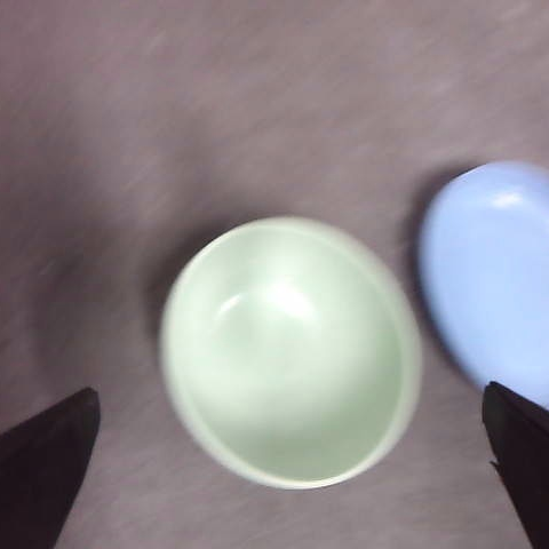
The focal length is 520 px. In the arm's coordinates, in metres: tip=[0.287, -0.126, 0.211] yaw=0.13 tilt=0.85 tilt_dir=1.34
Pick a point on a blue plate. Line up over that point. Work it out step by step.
Blue plate: pixel (532, 296)
Spot straight below the gripper: (170, 463)
Offset right in the picture ~ 0.263 m
Offset up in the picture ~ 0.126 m
Picture right, in the arm's axes = (cos(yaw), sin(yaw)) = (cos(0.13), sin(0.13)) = (0.992, 0.130)
Picture up, in the arm's axes = (-sin(yaw), cos(yaw)) = (-0.130, 0.992)
Move = offset right * picture right + offset up * picture up = 0.263 * (0.992, 0.130) + 0.126 * (-0.130, 0.992) = (0.245, 0.159) m
Target = tip + move = (0.287, -0.126) + (0.245, 0.159) = (0.532, 0.033) m
Distance to move = sqrt(0.245**2 + 0.159**2) = 0.292 m
Lined up already (within 0.02 m)? 0.292 >= 0.02, so no
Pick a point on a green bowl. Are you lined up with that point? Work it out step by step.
Green bowl: pixel (291, 340)
Spot straight below the gripper: (170, 463)
Offset right in the picture ~ 0.066 m
Offset up in the picture ~ 0.073 m
Picture right, in the arm's axes = (cos(yaw), sin(yaw)) = (cos(0.13), sin(0.13)) = (0.992, 0.130)
Picture up, in the arm's axes = (-sin(yaw), cos(yaw)) = (-0.130, 0.992)
Move = offset right * picture right + offset up * picture up = 0.066 * (0.992, 0.130) + 0.073 * (-0.130, 0.992) = (0.056, 0.081) m
Target = tip + move = (0.287, -0.126) + (0.056, 0.081) = (0.343, -0.045) m
Distance to move = sqrt(0.056**2 + 0.081**2) = 0.098 m
Lined up (within 0.02 m)? 0.098 >= 0.02, so no
